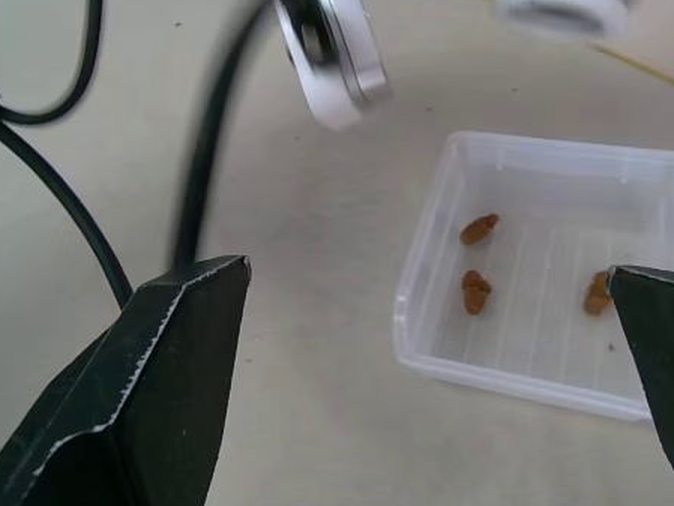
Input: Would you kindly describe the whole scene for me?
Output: A clear, shallow plastic container holding a few small brown pieces sits on a pale surface. Dark gripper fingers reach in from the left and right edges, and a black cable curves across the left side. A silver and white object and another white object are partly visible near the top.
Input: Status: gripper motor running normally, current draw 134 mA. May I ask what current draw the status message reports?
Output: 134 mA
Input: distance from camera to the box at (547, 266)? Use cm.
Output: 25.7
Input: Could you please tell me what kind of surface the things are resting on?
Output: A plain, pale beige-grey surface.
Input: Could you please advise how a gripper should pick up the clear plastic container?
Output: Grip one side wall gently, keeping it level.
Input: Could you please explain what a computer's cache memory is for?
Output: It keeps frequently used data close to the processor so that it can be accessed more quickly.
Input: Compute the norm of the vector from the spot at pixel (149, 287) to the spot at pixel (539, 182). Use cm.
Output: 24.0
